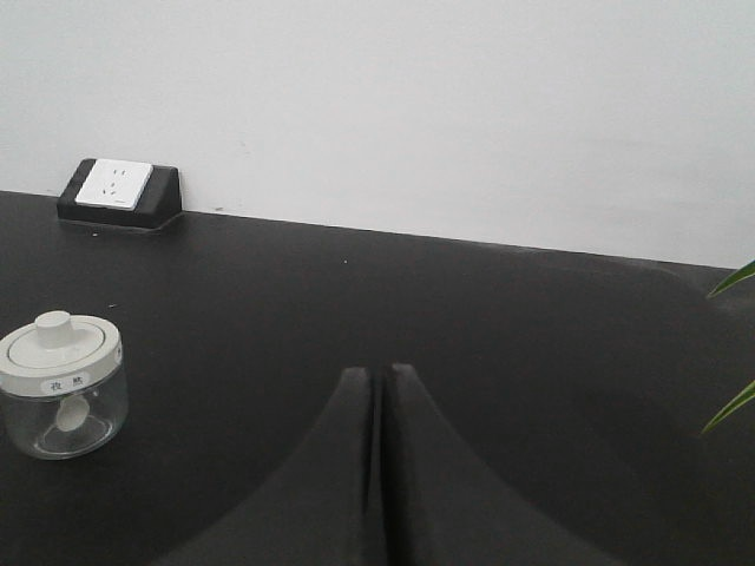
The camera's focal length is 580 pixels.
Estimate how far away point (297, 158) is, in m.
0.853
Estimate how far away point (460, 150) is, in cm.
82.2
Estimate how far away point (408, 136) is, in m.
0.821
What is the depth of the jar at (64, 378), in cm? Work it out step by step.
Actual span ≈ 10.5 cm
Edge pixels: (64, 311), (64, 459)
Span in pixels = 459 - 311 = 148 px
Distance = focal length × actual span / span in pixels = 580 × 10.5 / 148 = 41.1 cm
